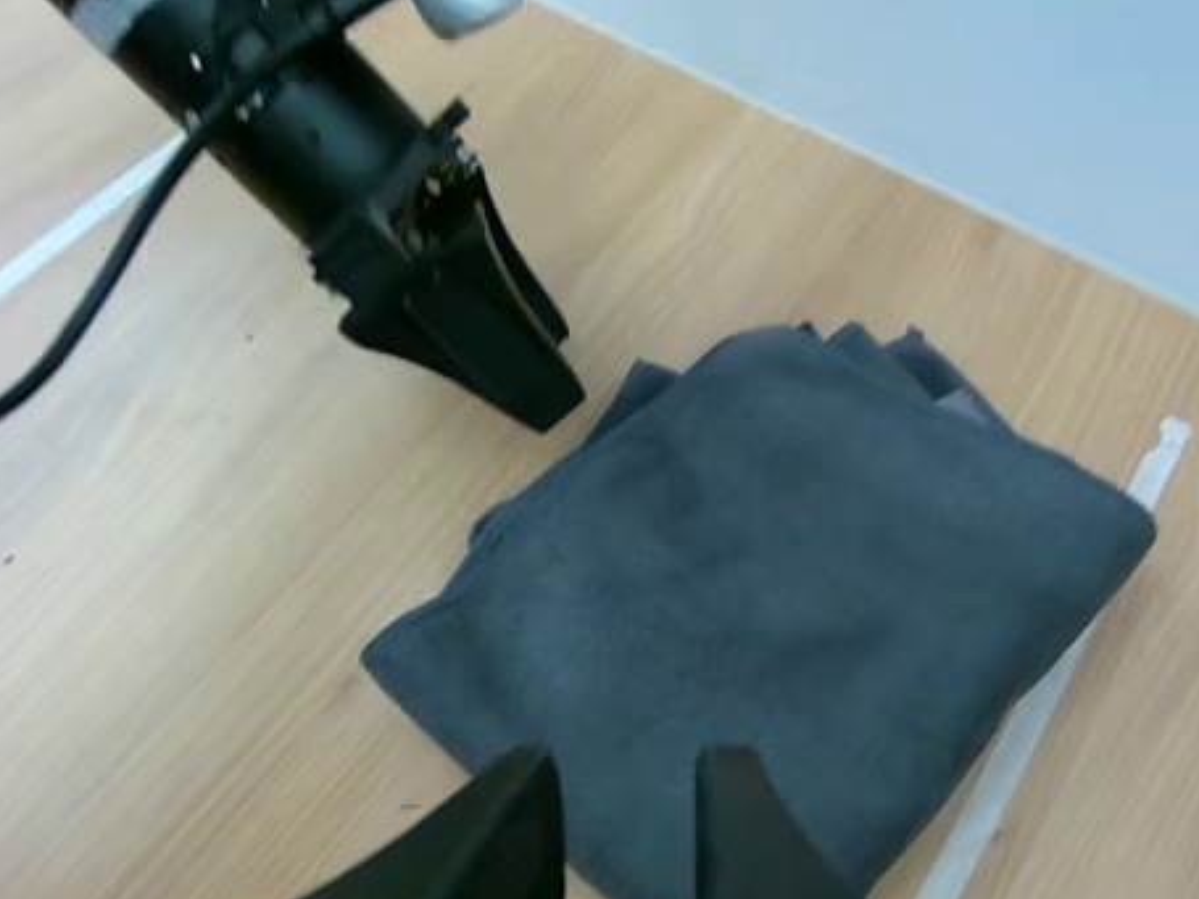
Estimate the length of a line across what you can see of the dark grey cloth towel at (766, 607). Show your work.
Real span ≈ 17.0 cm
Edge pixels: (585, 445), (958, 778)
Span in pixels = √((958 - 585)² + (778 - 445)²) = 500 px
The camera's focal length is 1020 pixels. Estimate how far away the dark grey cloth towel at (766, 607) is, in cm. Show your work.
Depth = focal length · real span / span in pixels = 1020 · 17.0 / 500 = 34.7 cm
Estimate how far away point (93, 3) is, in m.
0.267
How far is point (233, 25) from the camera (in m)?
0.269
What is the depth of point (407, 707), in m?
0.321
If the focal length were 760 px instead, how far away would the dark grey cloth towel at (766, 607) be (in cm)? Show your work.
Depth = focal length · real span / span in pixels = 760 · 17.0 / 500 = 25.8 cm
